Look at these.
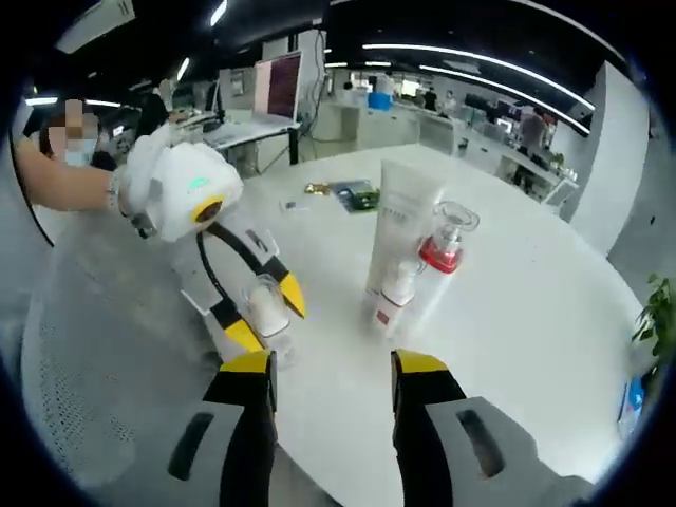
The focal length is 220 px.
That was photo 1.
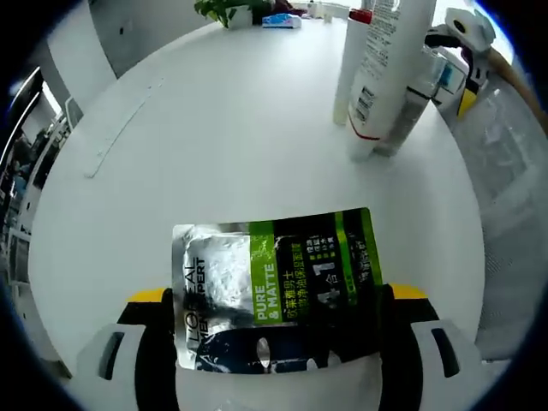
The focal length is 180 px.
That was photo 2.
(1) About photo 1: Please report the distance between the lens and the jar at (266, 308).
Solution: 15.0cm
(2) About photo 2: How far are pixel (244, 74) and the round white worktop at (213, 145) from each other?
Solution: 17.0cm
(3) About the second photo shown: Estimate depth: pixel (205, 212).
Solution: 14.0cm
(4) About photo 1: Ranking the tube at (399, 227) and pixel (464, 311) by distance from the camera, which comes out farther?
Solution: Pixel (464, 311)
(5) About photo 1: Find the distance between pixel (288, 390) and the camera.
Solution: 20.4cm
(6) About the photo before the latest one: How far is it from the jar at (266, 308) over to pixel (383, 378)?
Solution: 15.7cm
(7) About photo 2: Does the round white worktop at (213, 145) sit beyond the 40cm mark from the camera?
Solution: No
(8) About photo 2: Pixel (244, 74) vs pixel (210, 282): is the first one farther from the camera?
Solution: Yes
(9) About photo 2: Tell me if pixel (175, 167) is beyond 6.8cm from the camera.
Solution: Yes
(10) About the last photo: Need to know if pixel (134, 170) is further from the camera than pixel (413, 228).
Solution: Yes
